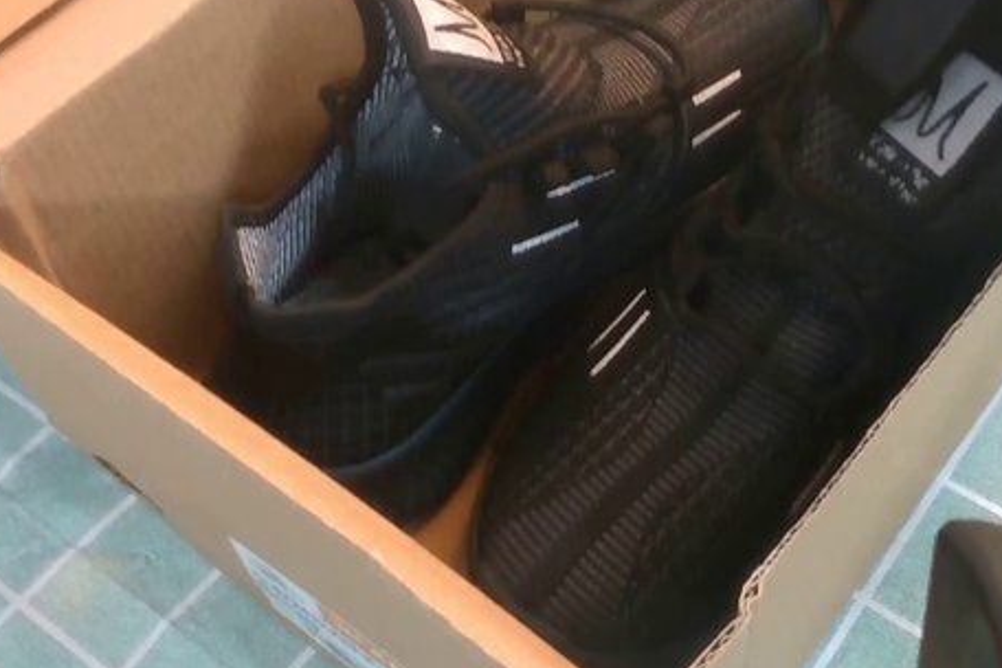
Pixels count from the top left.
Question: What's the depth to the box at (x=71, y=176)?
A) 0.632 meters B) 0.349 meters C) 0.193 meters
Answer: B)

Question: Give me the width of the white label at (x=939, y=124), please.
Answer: 0.017 meters

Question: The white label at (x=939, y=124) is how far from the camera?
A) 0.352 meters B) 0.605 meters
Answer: A)

